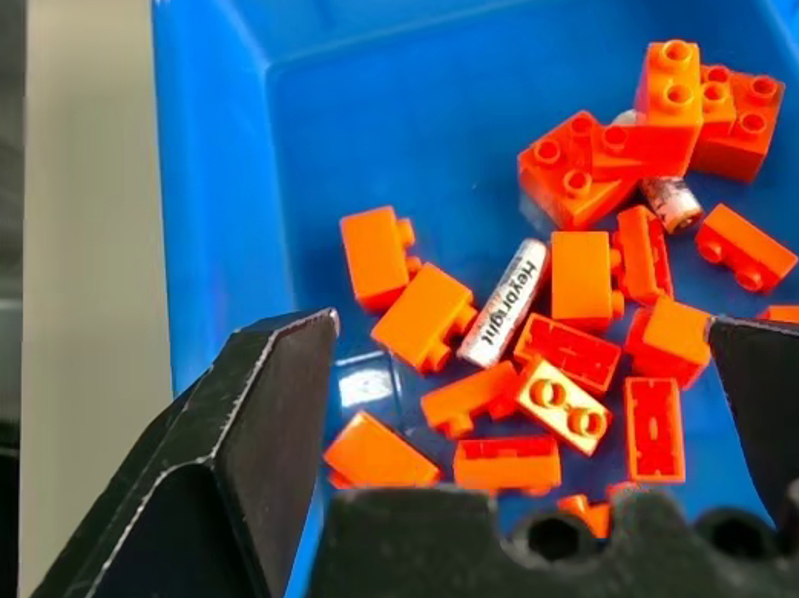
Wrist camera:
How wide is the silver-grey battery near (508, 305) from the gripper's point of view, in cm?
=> 1.2
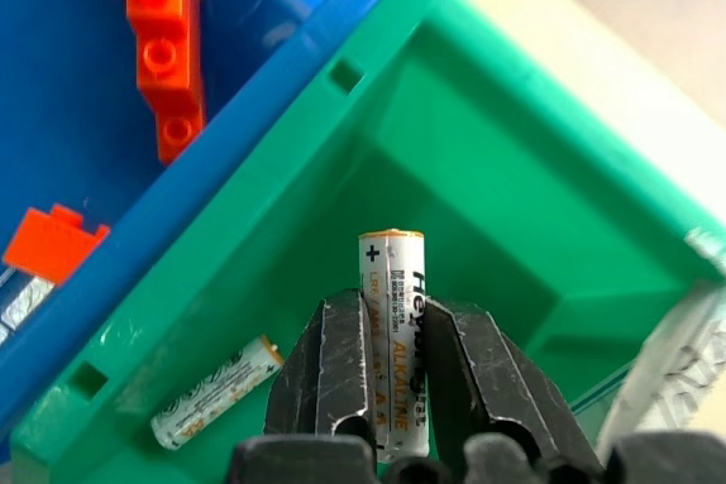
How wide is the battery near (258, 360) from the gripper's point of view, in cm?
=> 1.3
